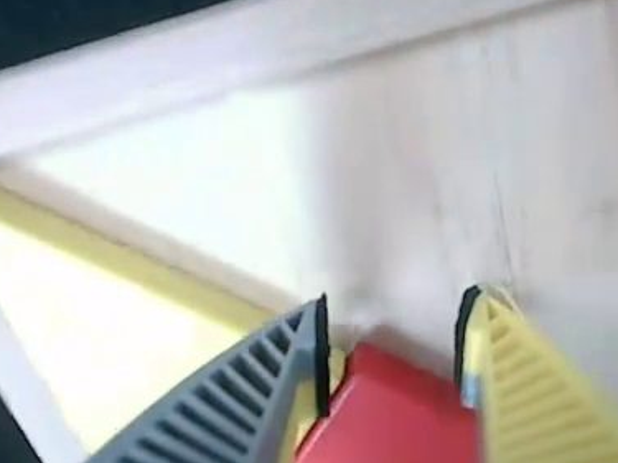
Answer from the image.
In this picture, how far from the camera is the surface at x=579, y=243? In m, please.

0.118 meters

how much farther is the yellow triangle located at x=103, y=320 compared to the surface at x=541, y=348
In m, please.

0.021 meters

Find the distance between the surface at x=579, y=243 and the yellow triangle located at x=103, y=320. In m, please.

0.079 meters

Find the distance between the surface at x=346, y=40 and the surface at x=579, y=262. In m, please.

0.053 meters

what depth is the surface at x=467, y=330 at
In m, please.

0.114 meters

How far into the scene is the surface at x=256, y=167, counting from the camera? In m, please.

0.117 meters

